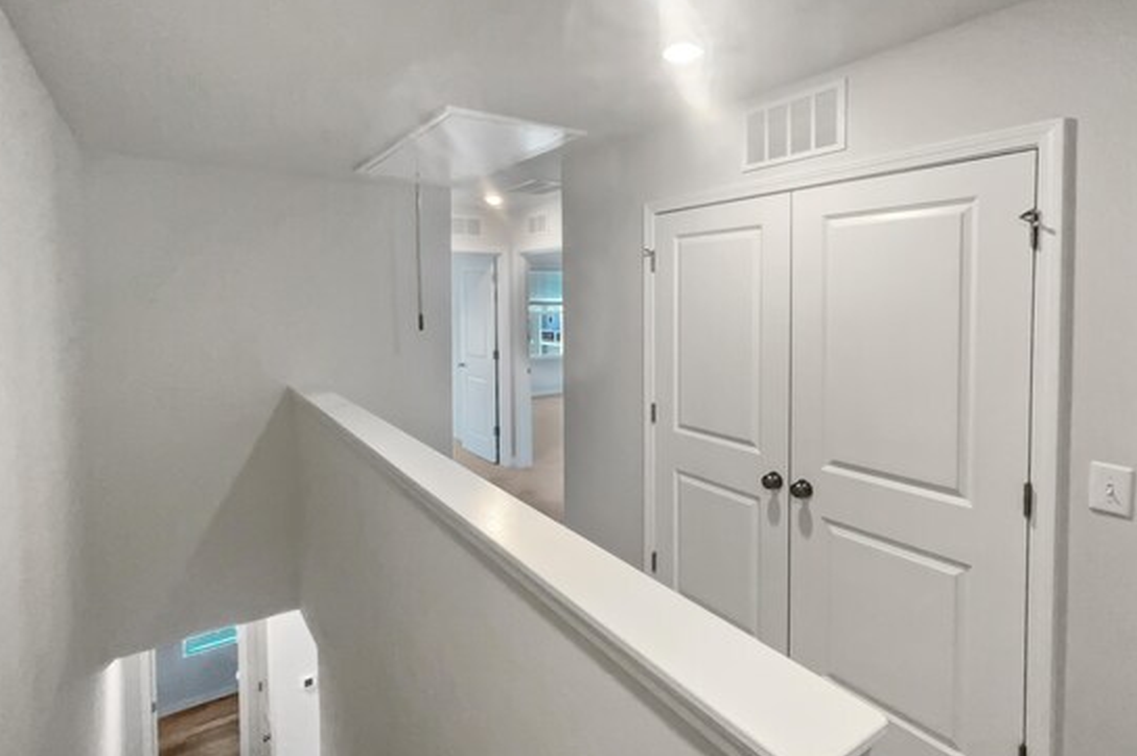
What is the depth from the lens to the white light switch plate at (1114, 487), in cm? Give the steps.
Opposite edges: (1110, 463), (1111, 516)
Real span across the view ≈ 12.5 cm
Apparent span = √((1111 − 1110)² + (516 − 463)²) = 53 px
Focal length ≈ 710 px
Depth = focal length × real span ÷ apparent span = 710 × 12.5 ÷ 53 = 167.5 cm
